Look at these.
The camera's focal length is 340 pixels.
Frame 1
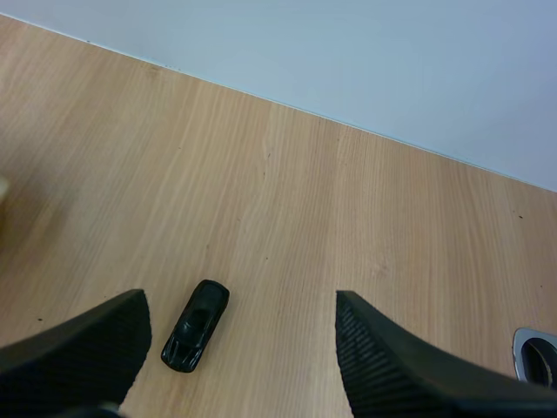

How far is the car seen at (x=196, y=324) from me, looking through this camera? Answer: 9.6 inches.
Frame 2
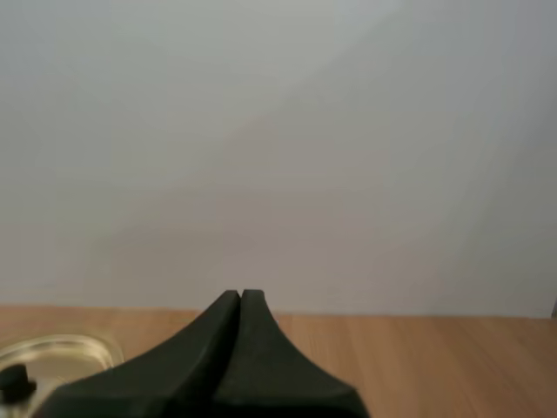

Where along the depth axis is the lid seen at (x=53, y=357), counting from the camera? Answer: 12.5 inches.
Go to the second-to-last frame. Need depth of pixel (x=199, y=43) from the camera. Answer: 13.1 inches.
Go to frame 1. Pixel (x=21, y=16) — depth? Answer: 13.5 inches.
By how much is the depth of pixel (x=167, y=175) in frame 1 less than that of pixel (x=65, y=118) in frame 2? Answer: 4.8 inches.
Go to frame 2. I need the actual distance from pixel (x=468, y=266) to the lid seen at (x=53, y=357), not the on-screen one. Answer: 20.8 inches.
